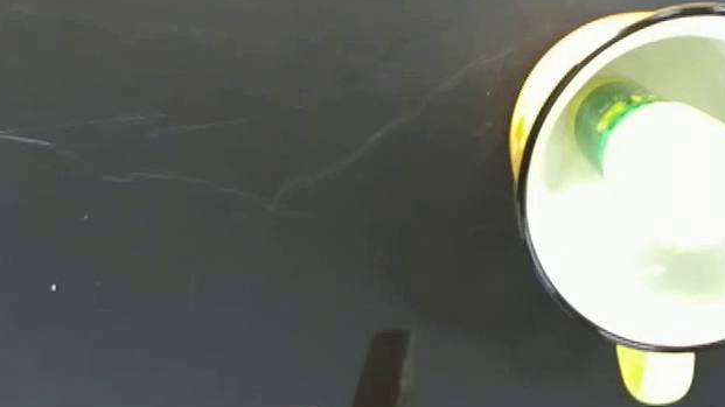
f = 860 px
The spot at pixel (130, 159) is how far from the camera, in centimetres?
32.3 cm.

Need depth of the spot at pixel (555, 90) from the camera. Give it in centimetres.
21.8 cm.

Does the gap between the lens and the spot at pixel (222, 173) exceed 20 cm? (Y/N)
Y.

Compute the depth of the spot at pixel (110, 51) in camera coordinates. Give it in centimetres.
31.3 cm.

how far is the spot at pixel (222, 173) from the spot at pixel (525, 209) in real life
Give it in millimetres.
133 mm.

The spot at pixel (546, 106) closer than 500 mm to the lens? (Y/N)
Y.

